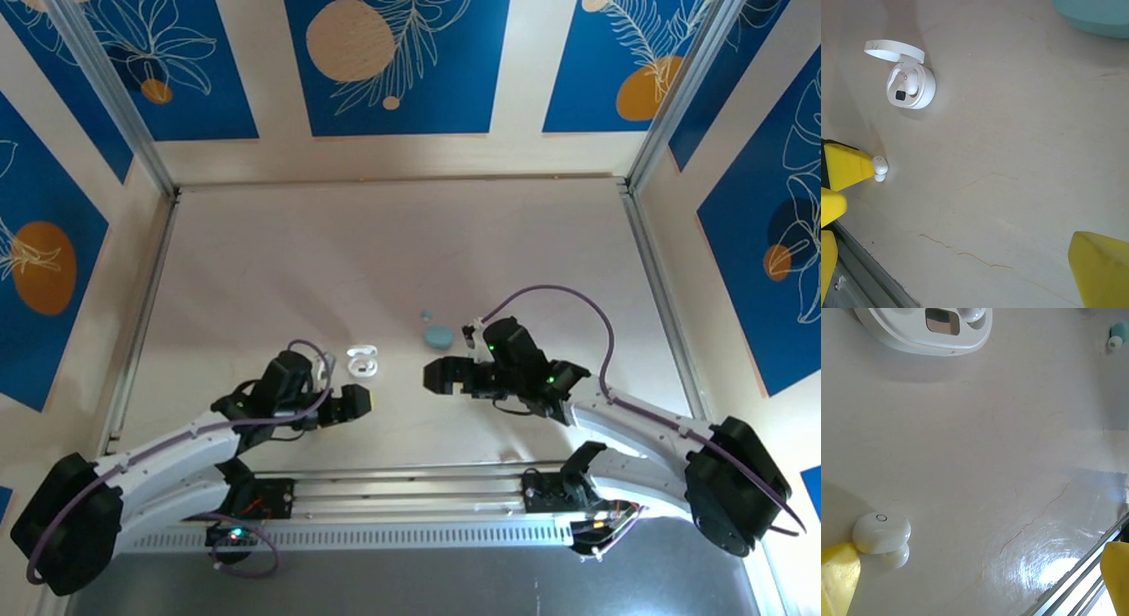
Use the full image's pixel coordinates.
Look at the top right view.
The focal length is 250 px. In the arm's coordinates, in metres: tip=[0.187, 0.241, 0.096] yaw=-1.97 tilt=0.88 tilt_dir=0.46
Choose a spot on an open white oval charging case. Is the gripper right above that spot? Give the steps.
Open white oval charging case: pixel (925, 89)
Where the gripper would land: (1045, 214)
Error right in the image ≈ -0.096 m
Error up in the image ≈ 0.095 m
Image right, in the arm's axes = (cos(yaw), sin(yaw)) = (cos(-1.97), sin(-1.97)) = (-0.389, -0.921)
Image up, in the arm's axes = (-sin(yaw), cos(yaw)) = (0.921, -0.389)
Move = error right · image right + error up · image up = -0.096 · (-0.389, -0.921) + 0.095 · (0.921, -0.389) = (0.125, 0.051) m
Goal = tip + move = (0.187, 0.241) + (0.125, 0.051) = (0.312, 0.292) m
Length of the move = √(0.125² + 0.051²) = 0.135 m
Lined up (within 0.02 m)? 0.135 ≥ 0.02, so no
